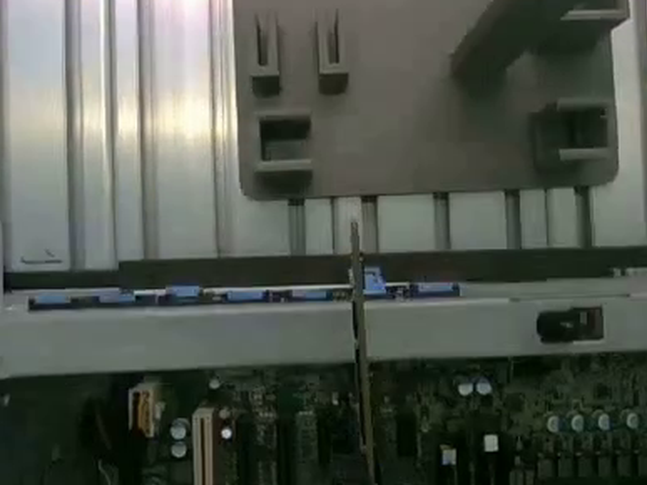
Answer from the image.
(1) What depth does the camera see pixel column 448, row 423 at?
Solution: Roughly 13 inches
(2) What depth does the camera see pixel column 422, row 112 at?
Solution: Roughly 14 inches
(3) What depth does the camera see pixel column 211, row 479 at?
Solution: Roughly 13 inches
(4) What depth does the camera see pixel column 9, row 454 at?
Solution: Roughly 8 inches
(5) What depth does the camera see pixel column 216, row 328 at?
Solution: Roughly 7 inches
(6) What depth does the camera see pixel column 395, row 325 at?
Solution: Roughly 8 inches
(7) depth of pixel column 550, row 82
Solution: Roughly 14 inches
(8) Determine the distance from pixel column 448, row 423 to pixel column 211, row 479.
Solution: Roughly 5 inches
